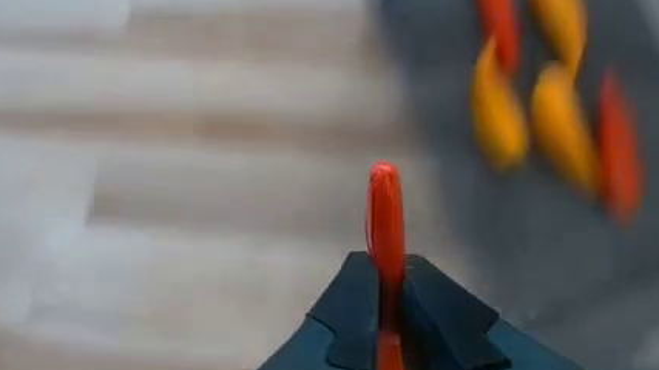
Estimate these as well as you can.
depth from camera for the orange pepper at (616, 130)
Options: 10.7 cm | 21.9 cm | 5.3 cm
21.9 cm
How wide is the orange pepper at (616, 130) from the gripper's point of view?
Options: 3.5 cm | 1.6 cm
1.6 cm
